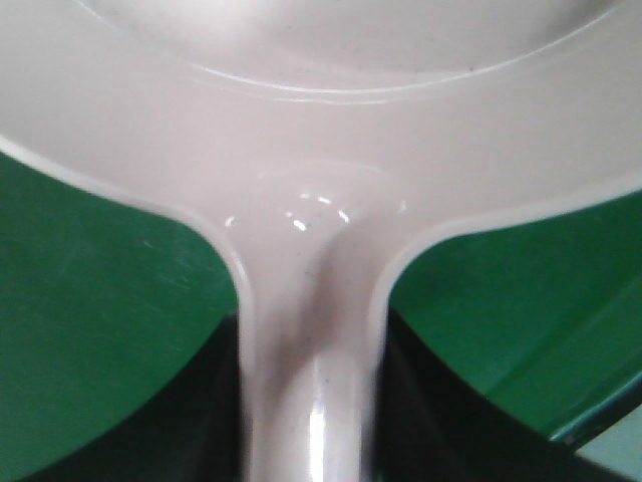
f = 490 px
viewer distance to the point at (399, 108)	0.121 m
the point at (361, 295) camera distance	0.107 m
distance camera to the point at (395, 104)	0.121 m
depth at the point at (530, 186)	0.117 m
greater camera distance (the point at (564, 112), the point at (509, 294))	the point at (509, 294)
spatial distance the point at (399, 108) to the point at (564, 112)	0.036 m
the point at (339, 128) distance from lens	0.121 m
